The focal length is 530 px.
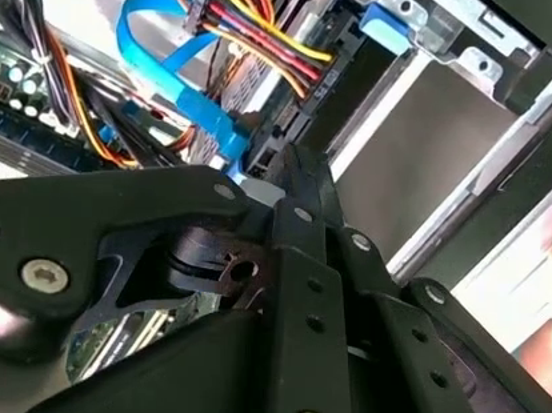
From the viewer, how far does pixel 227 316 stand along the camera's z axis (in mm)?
91

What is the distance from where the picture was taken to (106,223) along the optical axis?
0.09 meters

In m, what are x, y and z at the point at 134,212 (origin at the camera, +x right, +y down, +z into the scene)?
(-0.026, 0.001, 0.096)

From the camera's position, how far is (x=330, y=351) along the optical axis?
0.08 metres

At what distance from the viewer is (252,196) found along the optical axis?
0.13m

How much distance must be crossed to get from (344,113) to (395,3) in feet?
0.14

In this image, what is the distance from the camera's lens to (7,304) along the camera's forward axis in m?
0.07

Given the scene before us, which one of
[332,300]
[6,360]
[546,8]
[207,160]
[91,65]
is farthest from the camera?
[91,65]

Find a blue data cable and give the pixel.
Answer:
[171,61]

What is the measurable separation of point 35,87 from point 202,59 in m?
0.10

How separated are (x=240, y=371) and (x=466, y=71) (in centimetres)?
14.6

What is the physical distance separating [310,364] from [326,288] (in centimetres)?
2.3

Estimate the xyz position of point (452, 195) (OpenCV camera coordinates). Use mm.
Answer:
(65, -4, 197)

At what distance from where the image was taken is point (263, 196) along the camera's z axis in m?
0.14

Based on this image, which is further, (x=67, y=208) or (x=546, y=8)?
(x=546, y=8)

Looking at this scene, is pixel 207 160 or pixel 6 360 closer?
pixel 6 360

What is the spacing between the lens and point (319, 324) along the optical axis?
8.9cm

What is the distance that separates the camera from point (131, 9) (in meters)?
0.17
